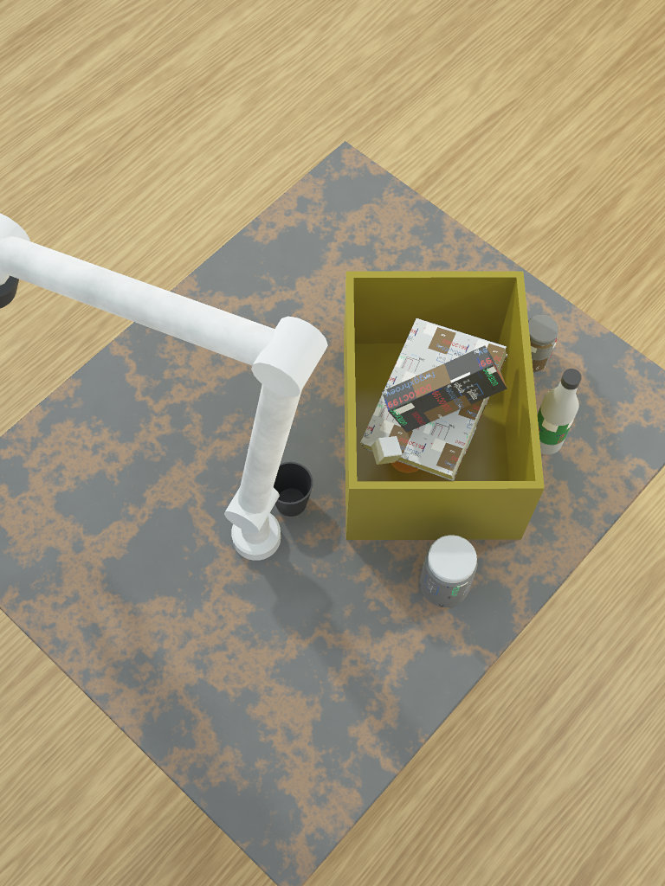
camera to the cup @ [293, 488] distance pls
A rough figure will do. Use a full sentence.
The camera sees the cup @ [293, 488] at a depth of 1.9 metres.
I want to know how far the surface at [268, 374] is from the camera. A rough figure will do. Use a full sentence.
The surface at [268, 374] is at a depth of 1.3 metres.
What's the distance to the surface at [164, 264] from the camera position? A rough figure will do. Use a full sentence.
From the lens, the surface at [164, 264] is about 3.3 metres away.
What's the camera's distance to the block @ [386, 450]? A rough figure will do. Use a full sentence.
The block @ [386, 450] sits 1.8 metres from the camera.
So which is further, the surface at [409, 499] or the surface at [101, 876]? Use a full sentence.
Given the surface at [409, 499] and the surface at [101, 876], the farther one from the lens is the surface at [101, 876].
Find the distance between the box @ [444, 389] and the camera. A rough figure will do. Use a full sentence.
The camera is separated from the box @ [444, 389] by 1.7 metres.
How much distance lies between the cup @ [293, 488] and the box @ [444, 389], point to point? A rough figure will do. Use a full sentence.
The actual distance between the cup @ [293, 488] and the box @ [444, 389] is close to 0.4 metres.
